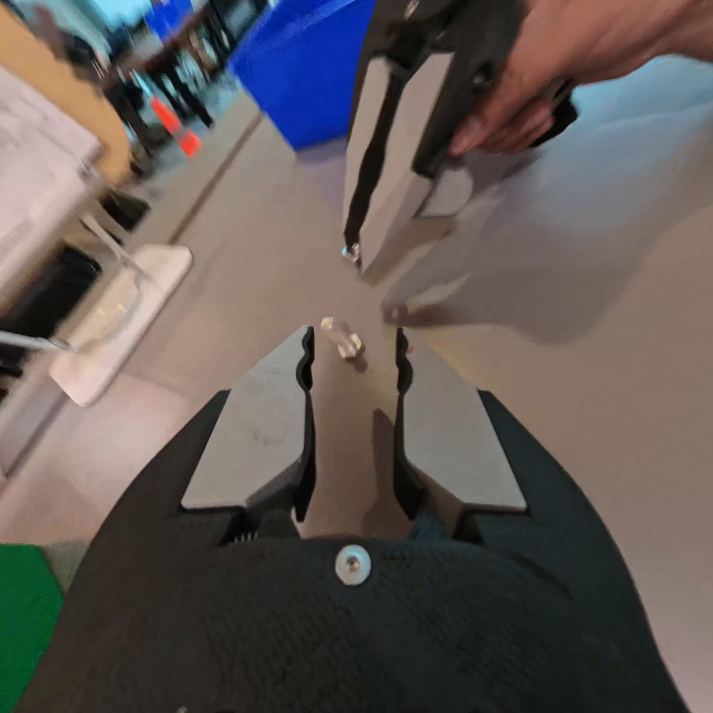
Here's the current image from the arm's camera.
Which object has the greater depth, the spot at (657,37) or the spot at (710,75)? the spot at (710,75)
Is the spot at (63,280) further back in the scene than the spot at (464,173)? yes
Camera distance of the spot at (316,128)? 0.352m
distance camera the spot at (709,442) 0.120m
